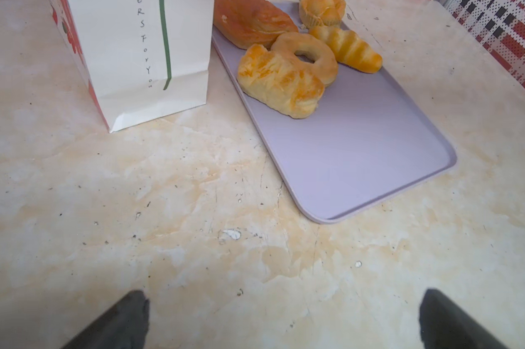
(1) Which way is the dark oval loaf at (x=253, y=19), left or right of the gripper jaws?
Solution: left
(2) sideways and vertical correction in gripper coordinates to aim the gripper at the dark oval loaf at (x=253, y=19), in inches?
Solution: left by 1.5 / up by 2.5
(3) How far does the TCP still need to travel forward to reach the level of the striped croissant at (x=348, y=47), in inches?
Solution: 16.1
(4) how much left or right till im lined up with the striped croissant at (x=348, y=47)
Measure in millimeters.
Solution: right by 112
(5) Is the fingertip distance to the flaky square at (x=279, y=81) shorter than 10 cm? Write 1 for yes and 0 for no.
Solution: 0
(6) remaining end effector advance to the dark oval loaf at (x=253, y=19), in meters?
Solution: 0.378
